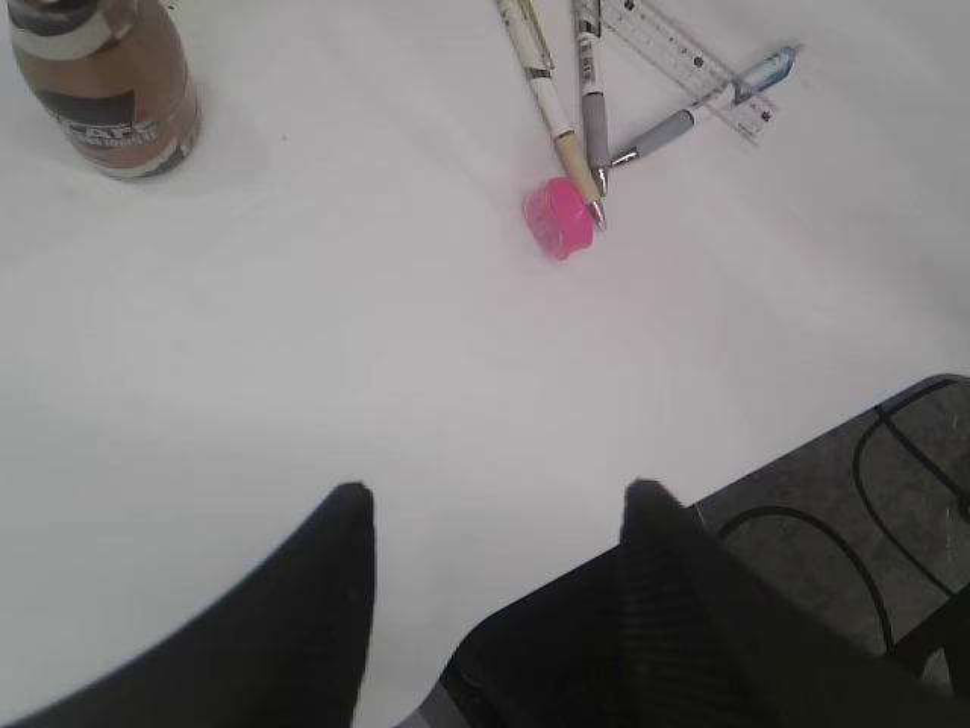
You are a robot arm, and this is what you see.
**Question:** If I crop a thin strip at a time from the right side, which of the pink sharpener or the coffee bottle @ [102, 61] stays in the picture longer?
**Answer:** the coffee bottle

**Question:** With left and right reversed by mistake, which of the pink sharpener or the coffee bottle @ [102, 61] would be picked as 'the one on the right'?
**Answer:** the coffee bottle

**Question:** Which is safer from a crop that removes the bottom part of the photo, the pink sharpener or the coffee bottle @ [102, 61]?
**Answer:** the coffee bottle

